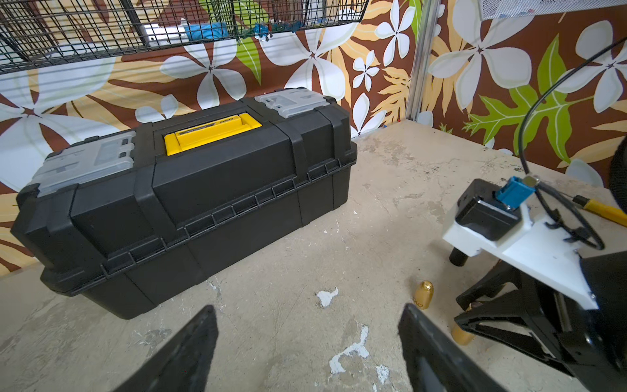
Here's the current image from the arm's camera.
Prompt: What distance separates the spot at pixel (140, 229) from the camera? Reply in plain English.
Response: 9.6 in or so.

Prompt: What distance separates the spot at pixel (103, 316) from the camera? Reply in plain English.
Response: 12.1 in or so.

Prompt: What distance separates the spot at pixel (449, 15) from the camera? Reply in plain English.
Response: 23.4 in or so.

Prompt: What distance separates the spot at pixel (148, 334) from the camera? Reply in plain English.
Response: 11.2 in or so.

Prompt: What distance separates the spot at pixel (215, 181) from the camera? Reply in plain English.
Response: 10.5 in or so.

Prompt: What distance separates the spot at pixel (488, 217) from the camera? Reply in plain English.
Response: 6.1 in or so.

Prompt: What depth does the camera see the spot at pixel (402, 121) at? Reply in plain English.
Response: 28.4 in from the camera.

